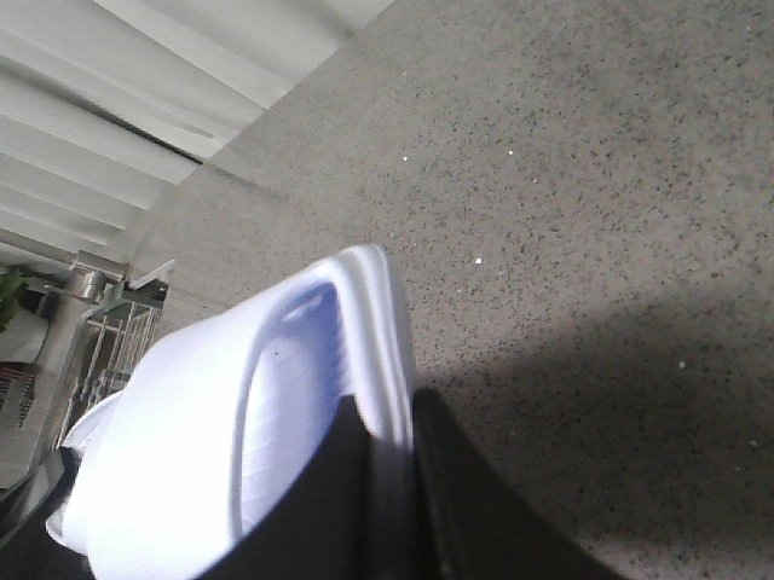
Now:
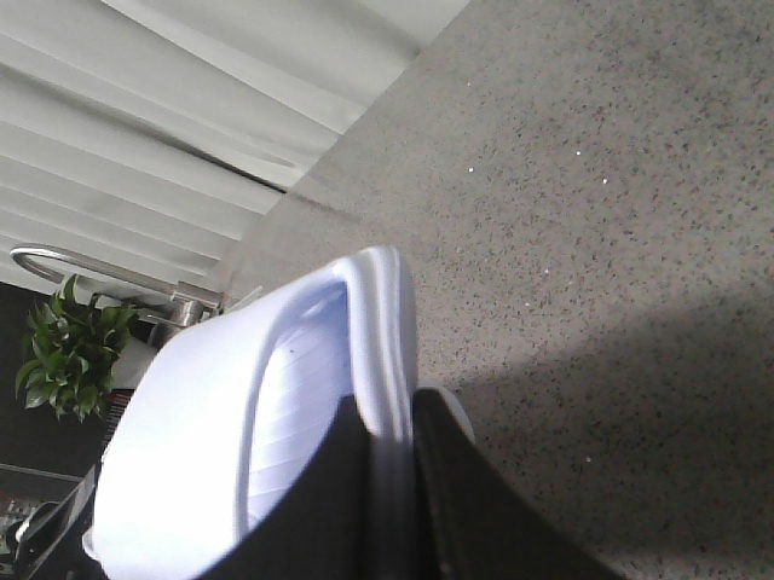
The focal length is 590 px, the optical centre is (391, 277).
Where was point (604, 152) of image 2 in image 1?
[534, 154]
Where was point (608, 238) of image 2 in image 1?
[537, 234]
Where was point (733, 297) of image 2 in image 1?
[645, 293]
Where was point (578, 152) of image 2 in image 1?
[511, 152]
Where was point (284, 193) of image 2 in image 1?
[201, 164]
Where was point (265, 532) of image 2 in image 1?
on the gripper
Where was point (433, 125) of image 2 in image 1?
[366, 110]
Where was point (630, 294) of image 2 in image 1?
[555, 286]
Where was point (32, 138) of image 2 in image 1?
out of view
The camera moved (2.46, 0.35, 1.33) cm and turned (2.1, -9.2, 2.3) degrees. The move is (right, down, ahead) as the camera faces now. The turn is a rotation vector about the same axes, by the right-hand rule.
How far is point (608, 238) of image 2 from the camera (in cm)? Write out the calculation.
In image 1: (537, 234)
Lens distortion: small
Corrected for the turn = (537, 234) rotated by (-2.1, 9.2, -2.3) degrees = (641, 246)
Shift in x = 641 − 608 = 33 px
Pixels from centre = 641 − 391 = 250 px
Depth = (focal length × move right − pixels from centre × move ahead) / shift = (590 × 2.46 − 250 × 1.33) / 33 = (1451.4 − 332.5) / 33 = 1118.9 / 33 = 33.9 cm
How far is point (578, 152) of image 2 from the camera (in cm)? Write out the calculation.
In image 1: (511, 152)
Lens distortion: small
Corrected for the turn = (511, 152) rotated by (-2.1, 9.2, -2.3) degrees = (608, 162)
Shift in x = 608 − 578 = 30 px
Pixels from centre = 608 − 391 = 217 px
Depth = (focal length × move right − pixels from centre × move ahead) / shift = (590 × 2.46 − 217 × 1.33) / 30 = (1451.4 − 288.61) / 30 = 1162.79 / 30 = 38.8 cm
